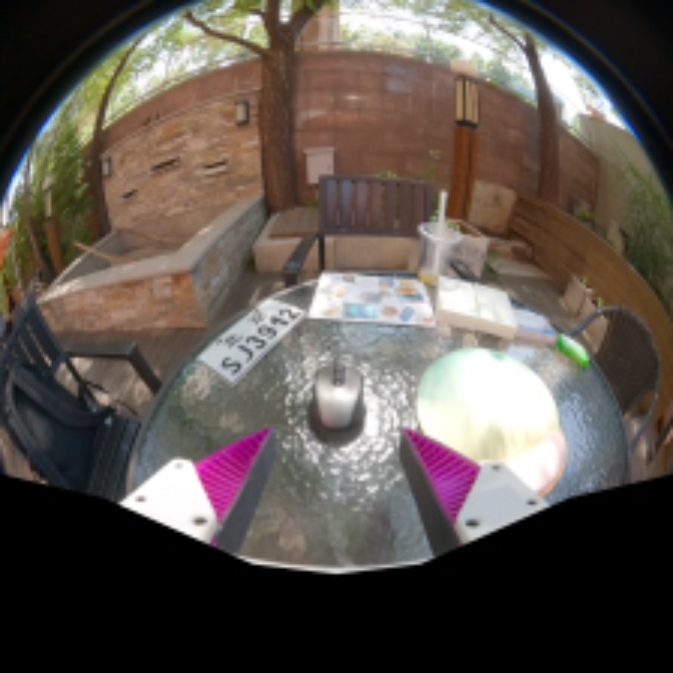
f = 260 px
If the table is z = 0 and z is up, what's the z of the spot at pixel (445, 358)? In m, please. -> 0.000
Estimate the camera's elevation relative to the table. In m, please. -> 0.260
